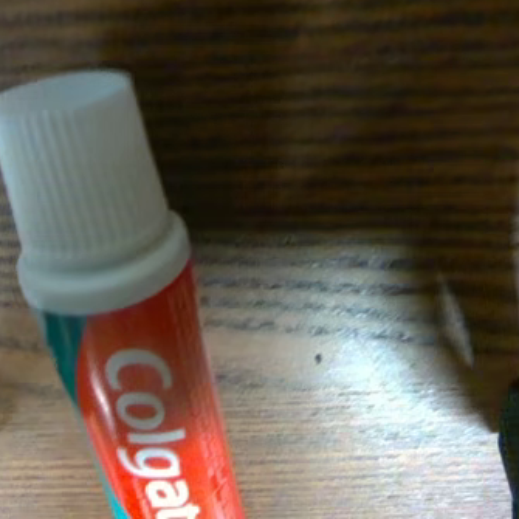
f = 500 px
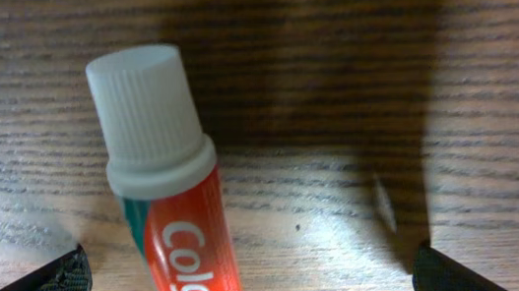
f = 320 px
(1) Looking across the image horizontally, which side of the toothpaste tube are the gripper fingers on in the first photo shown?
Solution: right
